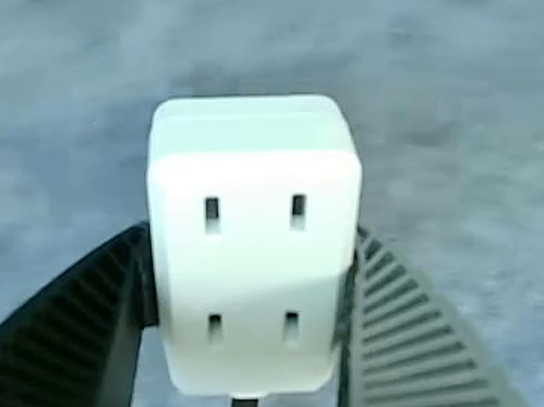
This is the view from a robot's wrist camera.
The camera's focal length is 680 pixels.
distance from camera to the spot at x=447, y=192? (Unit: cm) 15.9 centimetres
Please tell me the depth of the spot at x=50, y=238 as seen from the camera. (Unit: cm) 13.4 centimetres
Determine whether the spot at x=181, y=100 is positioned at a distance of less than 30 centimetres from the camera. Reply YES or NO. YES
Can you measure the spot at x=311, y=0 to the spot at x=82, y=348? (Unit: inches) 2.8 inches
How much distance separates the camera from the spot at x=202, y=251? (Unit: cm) 11.6 centimetres
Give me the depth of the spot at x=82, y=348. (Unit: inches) 3.9 inches
